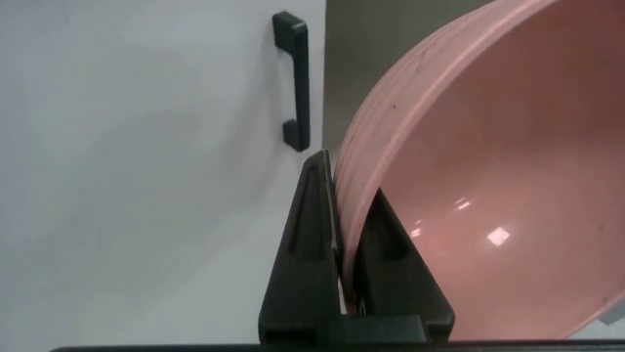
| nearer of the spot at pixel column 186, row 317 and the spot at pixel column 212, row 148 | the spot at pixel column 212, row 148 |
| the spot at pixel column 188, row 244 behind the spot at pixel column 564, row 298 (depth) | 132 mm |
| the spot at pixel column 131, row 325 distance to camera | 287 mm |
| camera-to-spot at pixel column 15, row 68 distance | 131 mm |
